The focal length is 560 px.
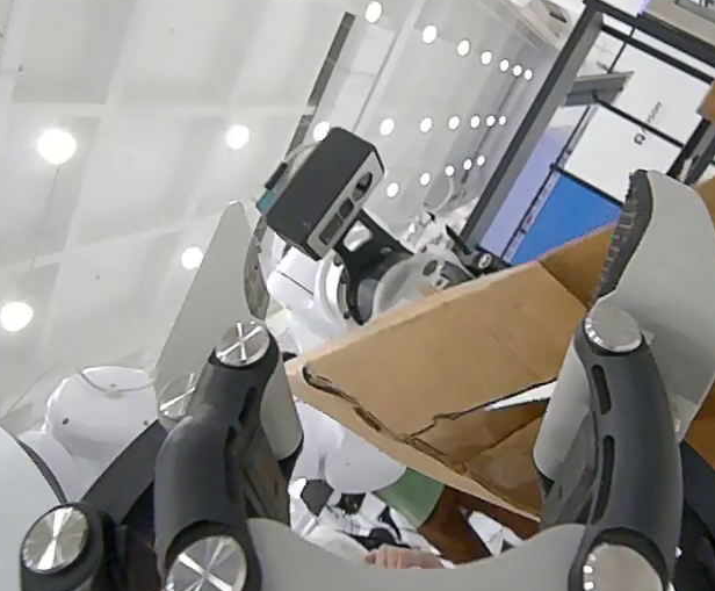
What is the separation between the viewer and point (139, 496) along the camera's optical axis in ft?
0.285

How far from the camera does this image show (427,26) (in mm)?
5396

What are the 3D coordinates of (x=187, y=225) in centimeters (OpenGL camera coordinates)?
(-142.4, 54.6, -471.6)

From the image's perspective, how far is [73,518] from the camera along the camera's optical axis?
0.268 feet

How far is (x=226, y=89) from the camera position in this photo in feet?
13.837

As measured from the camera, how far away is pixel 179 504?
7.6cm

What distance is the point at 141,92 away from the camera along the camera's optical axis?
12.326 ft

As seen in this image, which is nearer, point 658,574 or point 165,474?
point 658,574

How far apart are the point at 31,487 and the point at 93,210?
3.983 meters

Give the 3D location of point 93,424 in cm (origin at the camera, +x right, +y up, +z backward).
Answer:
(-23.1, -11.0, -53.8)

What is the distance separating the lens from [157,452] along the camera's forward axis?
0.092m

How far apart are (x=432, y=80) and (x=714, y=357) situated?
6213 millimetres

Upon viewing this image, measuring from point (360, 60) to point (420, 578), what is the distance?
5.403 metres

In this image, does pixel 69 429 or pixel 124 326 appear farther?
pixel 124 326

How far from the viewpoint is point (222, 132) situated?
4.418m

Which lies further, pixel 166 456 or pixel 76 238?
pixel 76 238

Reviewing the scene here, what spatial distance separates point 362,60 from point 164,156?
200.2cm
